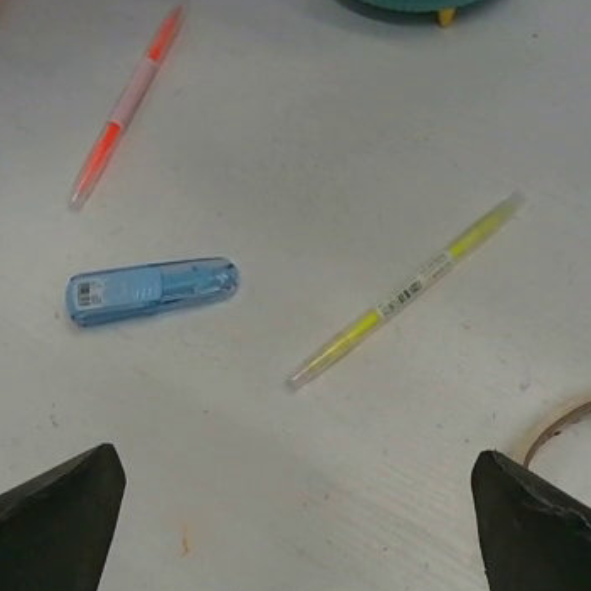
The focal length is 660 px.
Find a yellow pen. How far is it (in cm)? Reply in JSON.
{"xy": [493, 222], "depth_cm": 33.9}
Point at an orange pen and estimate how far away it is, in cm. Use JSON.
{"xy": [144, 75], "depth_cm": 38.2}
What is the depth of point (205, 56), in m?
0.390
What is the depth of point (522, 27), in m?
0.383
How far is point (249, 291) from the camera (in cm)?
33.7
